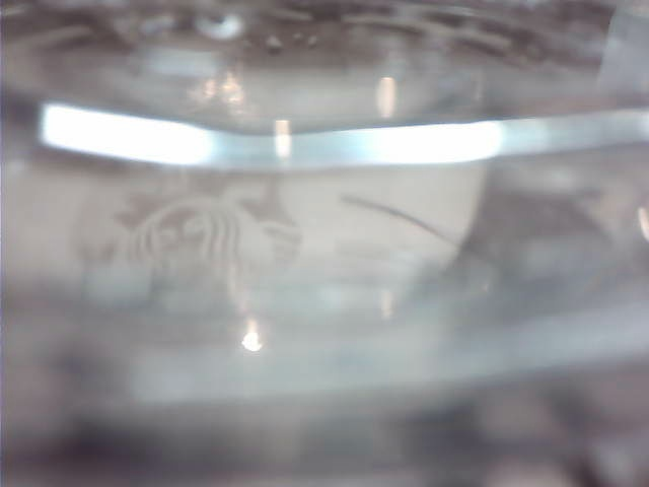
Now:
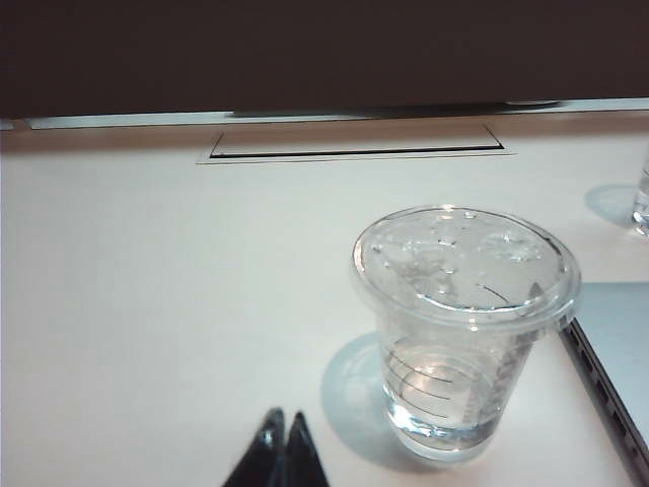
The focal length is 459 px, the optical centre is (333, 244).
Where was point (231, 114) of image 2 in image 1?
out of view
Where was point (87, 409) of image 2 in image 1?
out of view
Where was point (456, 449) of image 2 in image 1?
out of view
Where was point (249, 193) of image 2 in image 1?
out of view
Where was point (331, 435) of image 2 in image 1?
out of view
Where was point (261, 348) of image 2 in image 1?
out of view
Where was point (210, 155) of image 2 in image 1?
out of view
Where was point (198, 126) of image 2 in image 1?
out of view
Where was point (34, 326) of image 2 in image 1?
out of view
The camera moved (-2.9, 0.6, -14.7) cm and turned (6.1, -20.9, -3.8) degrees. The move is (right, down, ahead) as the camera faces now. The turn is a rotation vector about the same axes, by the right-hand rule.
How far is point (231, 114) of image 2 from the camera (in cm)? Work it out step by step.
Same point in image 1: out of view, so can't triangulate
Depth by eye: about 71.1 cm
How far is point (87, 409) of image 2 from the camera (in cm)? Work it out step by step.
Same point in image 1: out of view, so can't triangulate
Depth by eye: about 27.2 cm
